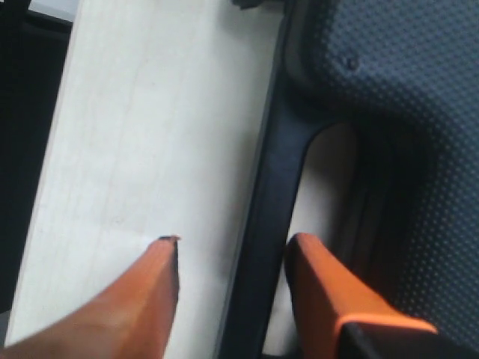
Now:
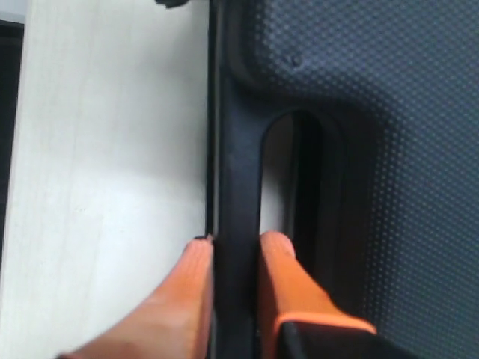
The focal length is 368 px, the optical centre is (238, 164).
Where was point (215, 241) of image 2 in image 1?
on the gripper
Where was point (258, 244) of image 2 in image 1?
on the gripper
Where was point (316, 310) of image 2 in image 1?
on the gripper
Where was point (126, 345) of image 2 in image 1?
on the gripper
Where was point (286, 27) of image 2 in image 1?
moved
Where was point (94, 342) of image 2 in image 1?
on the gripper
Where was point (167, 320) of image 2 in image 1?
on the gripper
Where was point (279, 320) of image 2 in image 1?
on the gripper
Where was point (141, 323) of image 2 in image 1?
on the gripper
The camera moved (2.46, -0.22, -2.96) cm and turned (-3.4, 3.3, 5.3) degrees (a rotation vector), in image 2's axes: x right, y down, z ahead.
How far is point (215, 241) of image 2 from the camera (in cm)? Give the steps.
Match in image 1: it moves with the camera, so can't triangulate
Depth ~ 11.2 cm
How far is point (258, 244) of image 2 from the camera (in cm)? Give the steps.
Match in image 1: it moves with the camera, so can't triangulate
Depth ~ 11.1 cm
